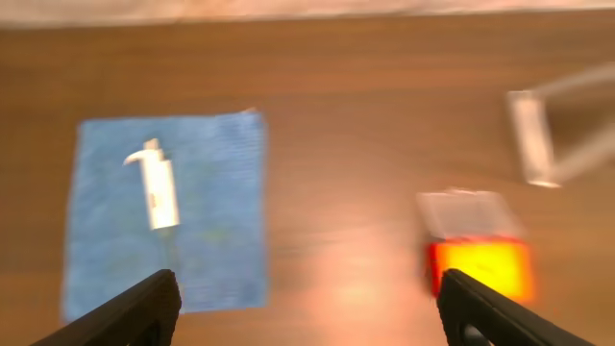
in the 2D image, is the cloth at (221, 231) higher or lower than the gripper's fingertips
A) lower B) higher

B

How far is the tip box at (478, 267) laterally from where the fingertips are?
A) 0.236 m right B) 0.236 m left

A

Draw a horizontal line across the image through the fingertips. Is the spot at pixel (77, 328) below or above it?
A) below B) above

A

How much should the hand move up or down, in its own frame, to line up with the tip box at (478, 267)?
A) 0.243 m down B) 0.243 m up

A

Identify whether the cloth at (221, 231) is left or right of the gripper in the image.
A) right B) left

B

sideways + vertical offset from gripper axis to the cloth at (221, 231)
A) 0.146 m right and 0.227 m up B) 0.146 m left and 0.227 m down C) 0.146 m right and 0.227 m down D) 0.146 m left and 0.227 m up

B

